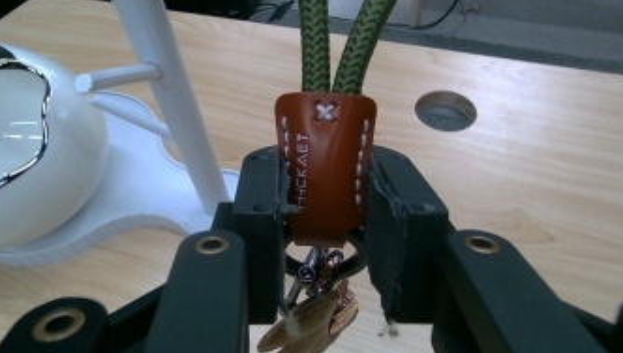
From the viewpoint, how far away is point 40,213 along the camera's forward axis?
22.9 cm

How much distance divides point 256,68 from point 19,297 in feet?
0.864

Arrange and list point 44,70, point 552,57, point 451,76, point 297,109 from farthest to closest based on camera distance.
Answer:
point 552,57 > point 451,76 > point 44,70 > point 297,109

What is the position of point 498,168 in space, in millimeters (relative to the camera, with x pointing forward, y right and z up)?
(303, 135, 6)

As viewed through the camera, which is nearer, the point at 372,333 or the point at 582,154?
the point at 372,333

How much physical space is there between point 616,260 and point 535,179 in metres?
0.067

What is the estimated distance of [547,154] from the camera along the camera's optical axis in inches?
12.15

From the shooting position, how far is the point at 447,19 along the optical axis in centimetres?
146.2

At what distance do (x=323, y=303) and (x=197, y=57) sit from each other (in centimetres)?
36.0

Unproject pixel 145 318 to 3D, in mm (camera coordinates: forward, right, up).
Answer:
(68, -28, -24)

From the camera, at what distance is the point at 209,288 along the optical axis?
0.061 metres

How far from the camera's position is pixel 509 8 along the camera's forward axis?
1490 millimetres

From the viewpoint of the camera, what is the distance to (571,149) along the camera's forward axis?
1.019ft

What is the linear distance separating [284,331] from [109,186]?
0.800 feet

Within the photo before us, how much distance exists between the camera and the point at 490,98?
347 mm

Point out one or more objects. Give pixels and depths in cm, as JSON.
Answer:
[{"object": "peg", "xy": [119, 77], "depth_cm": 14.9}, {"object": "keys", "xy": [310, 318], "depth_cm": 9.9}]

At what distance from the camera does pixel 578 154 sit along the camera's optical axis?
12.09 inches

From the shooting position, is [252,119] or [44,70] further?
[252,119]
